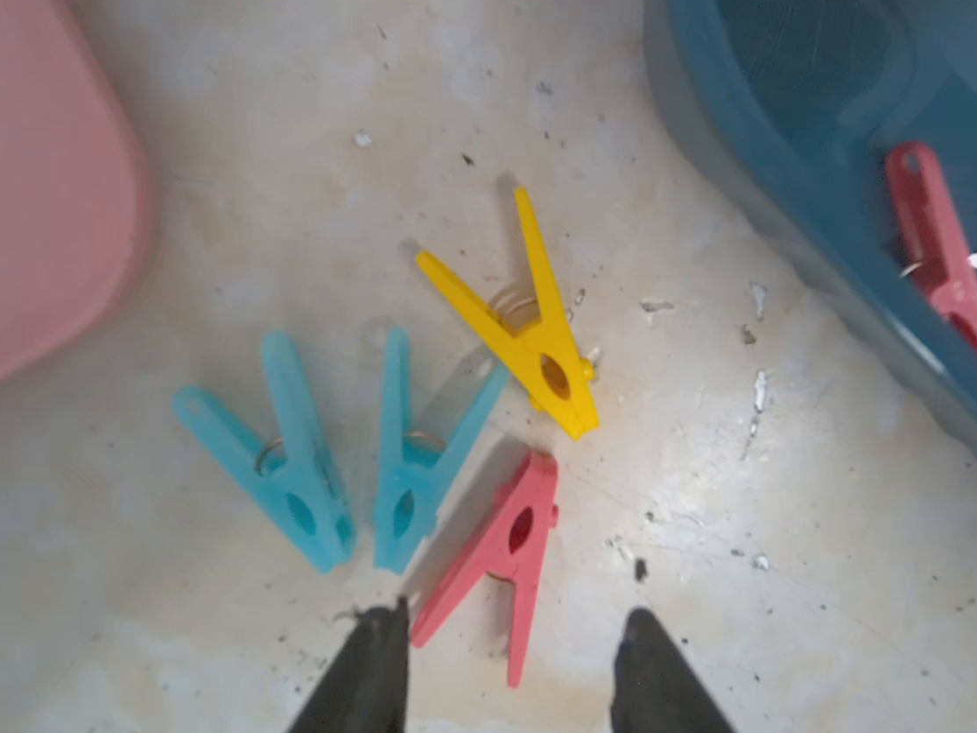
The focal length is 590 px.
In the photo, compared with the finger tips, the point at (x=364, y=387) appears higher.
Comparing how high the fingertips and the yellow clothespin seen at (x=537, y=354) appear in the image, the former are lower.
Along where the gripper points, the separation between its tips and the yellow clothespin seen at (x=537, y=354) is 5.0 cm.
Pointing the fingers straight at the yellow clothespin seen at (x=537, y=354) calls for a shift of 1.1 cm to the right and 1.6 cm up.
